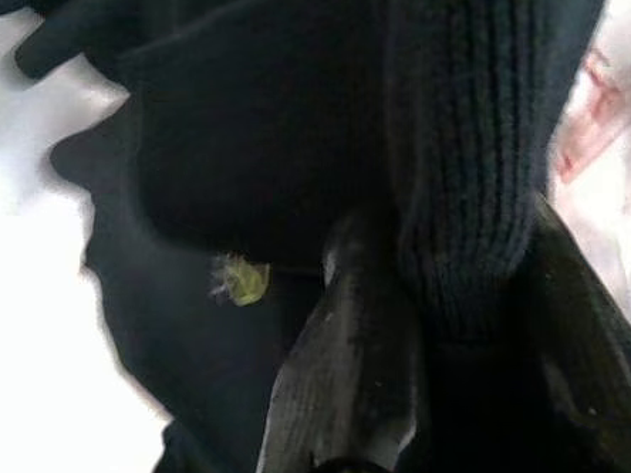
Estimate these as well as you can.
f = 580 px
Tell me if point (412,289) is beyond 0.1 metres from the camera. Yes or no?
No

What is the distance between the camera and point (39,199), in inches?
25.1 inches

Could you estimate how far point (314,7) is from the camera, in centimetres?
10.1 centimetres

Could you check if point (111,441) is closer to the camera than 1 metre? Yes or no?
Yes

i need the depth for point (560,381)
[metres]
0.057 metres

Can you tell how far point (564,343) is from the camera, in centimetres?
5.8 centimetres

